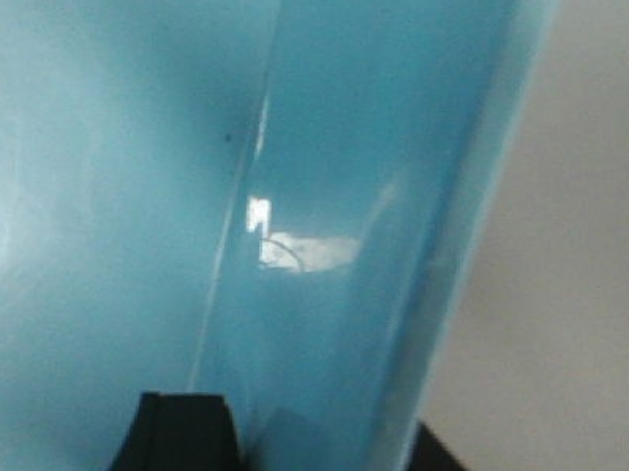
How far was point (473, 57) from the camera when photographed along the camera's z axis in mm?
84

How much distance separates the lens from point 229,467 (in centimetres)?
9.2

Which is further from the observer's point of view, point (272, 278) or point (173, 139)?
point (173, 139)

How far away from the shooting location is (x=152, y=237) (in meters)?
0.163

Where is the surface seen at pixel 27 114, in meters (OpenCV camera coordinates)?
(-0.054, -0.023, 0.146)

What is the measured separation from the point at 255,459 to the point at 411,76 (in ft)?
0.163

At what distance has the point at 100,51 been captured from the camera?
5.86 inches

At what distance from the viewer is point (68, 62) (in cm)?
14.6

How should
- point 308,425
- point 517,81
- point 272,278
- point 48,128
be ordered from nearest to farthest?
point 308,425 → point 272,278 → point 48,128 → point 517,81

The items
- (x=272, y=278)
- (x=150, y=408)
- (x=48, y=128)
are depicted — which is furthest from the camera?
(x=48, y=128)

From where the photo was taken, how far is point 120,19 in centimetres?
14.9

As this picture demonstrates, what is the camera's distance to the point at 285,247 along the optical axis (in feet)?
0.400

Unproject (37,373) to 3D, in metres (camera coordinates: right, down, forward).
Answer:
(-0.059, 0.029, 0.163)

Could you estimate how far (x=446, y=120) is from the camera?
8.9 centimetres

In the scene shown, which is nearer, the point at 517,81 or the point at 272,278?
the point at 272,278

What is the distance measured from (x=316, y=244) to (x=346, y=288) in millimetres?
15

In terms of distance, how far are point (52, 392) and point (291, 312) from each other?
0.082m

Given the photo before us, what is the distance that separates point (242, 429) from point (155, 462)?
19 millimetres

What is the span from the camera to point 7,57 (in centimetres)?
14.2

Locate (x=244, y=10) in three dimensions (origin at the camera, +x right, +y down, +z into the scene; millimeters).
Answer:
(-14, -45, 155)

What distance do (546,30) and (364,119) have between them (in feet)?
0.381

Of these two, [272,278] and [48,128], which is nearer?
[272,278]
